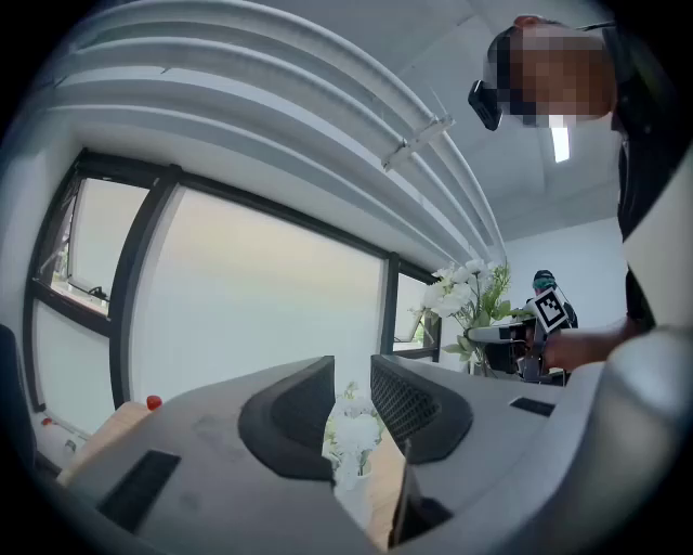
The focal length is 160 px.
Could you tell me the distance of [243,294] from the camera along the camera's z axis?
0.783 meters

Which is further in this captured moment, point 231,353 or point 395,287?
point 395,287

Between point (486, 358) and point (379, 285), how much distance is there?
1104 mm

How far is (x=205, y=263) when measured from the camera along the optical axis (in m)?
0.685

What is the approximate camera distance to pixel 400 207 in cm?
106.7

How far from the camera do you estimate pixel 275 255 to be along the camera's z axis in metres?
0.907

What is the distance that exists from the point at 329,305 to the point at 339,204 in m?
0.628

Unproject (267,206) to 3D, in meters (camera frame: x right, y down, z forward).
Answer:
(-0.467, -0.401, 0.855)

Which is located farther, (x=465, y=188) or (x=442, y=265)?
(x=442, y=265)

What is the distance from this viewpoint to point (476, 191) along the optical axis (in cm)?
79.8

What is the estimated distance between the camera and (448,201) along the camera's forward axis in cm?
92.6

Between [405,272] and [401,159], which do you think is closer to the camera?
[401,159]

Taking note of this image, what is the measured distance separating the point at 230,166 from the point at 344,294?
3.312 ft

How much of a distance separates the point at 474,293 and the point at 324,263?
916 millimetres

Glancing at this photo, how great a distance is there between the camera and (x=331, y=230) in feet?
3.521

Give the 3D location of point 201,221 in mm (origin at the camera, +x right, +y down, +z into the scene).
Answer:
(-791, -291, 686)

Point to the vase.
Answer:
(353, 498)

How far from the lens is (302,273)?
98.8 centimetres
